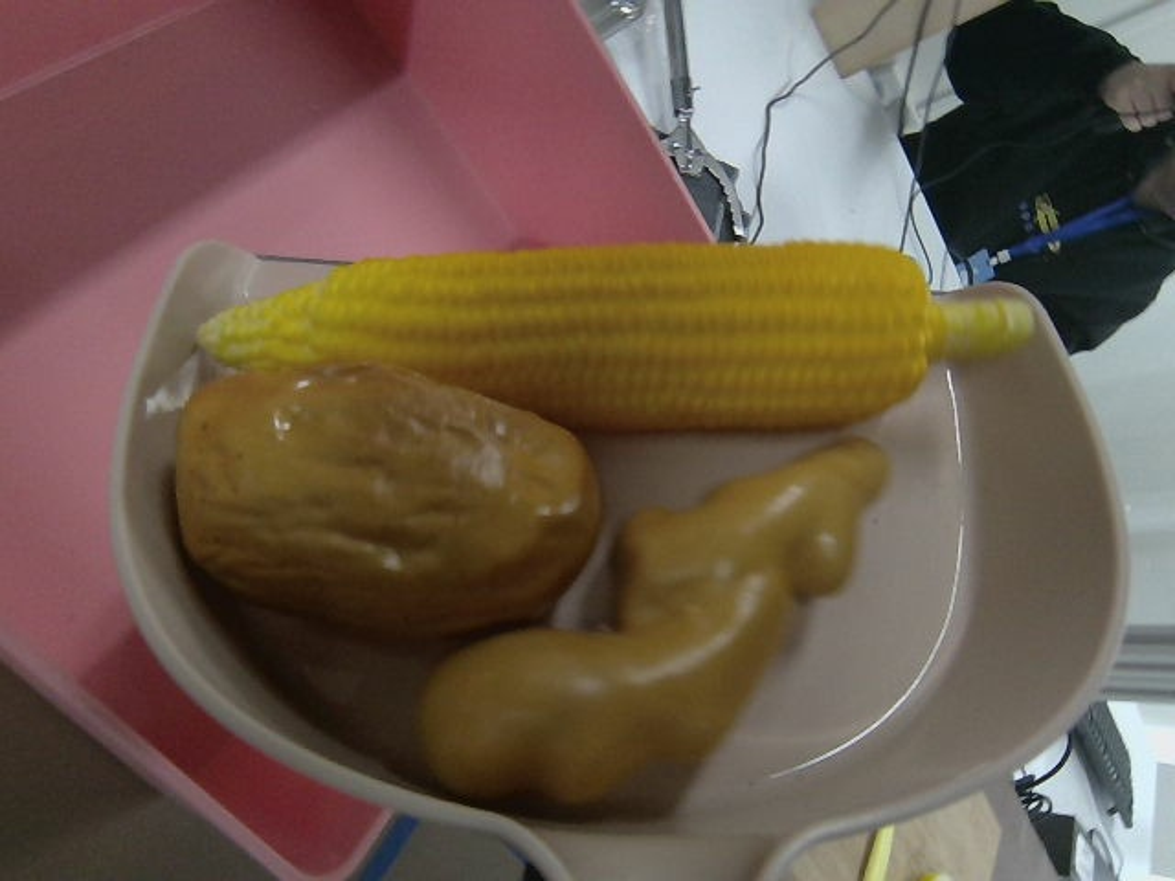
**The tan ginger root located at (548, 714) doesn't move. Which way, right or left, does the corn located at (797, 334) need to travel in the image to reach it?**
left

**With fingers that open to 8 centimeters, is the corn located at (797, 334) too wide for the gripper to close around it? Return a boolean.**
false

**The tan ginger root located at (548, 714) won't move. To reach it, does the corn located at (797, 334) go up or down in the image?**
down

